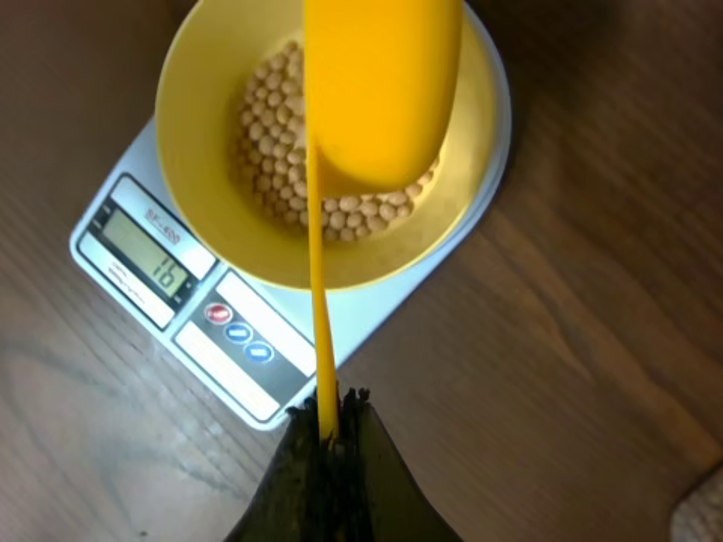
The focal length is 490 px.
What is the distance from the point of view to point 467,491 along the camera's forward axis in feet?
0.880

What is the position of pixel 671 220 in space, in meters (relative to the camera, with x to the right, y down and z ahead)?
(0.146, -0.024, 0.243)

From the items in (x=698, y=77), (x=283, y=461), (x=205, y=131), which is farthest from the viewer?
(x=698, y=77)

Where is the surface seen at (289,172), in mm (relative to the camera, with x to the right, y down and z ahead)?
(-31, -42, 207)

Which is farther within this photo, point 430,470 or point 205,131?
point 430,470

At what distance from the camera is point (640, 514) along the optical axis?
0.863 ft

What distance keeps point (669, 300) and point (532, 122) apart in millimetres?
108

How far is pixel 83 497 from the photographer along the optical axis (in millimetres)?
287

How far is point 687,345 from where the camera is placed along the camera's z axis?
0.250 meters

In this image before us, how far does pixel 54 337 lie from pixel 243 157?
0.172 metres

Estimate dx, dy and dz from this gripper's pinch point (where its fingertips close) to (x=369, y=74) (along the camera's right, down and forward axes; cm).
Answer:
(1.0, -7.7, 1.1)

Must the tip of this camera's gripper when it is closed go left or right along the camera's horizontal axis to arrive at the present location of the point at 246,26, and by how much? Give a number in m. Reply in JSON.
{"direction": "left", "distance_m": 0.036}

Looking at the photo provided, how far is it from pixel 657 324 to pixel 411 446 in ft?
0.448

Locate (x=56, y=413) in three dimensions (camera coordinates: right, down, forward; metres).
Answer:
(-0.186, 0.087, 0.281)

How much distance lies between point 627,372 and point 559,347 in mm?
35

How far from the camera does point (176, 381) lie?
27.3 centimetres

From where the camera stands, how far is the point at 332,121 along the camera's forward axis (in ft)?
0.362

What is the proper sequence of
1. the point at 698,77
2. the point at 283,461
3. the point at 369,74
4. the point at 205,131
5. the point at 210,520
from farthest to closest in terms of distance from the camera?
the point at 210,520 → the point at 698,77 → the point at 205,131 → the point at 369,74 → the point at 283,461

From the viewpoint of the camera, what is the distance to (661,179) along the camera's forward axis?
0.241 metres

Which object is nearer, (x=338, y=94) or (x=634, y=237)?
(x=338, y=94)

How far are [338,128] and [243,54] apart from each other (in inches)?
4.31

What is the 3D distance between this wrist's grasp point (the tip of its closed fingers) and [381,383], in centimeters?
17.2

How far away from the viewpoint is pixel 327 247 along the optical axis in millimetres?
206

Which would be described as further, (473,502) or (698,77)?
(473,502)

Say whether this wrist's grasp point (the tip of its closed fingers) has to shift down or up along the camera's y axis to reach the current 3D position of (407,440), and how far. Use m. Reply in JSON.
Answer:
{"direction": "down", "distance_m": 0.057}

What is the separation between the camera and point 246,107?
0.206 metres

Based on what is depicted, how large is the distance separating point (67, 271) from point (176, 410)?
103 millimetres
